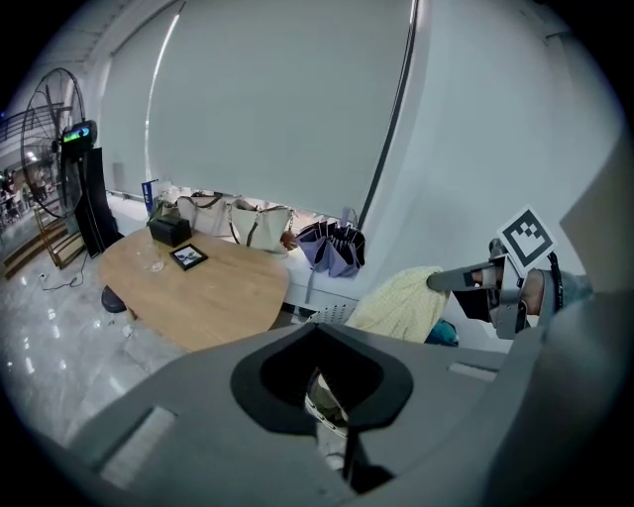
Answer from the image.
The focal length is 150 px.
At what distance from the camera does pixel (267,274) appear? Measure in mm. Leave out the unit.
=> 568
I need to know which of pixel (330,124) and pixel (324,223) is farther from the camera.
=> pixel (324,223)
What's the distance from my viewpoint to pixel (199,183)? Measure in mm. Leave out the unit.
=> 775
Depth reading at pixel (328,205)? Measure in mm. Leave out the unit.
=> 739
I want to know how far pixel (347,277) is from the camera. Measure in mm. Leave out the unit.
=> 734
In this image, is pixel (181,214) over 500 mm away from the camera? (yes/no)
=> yes
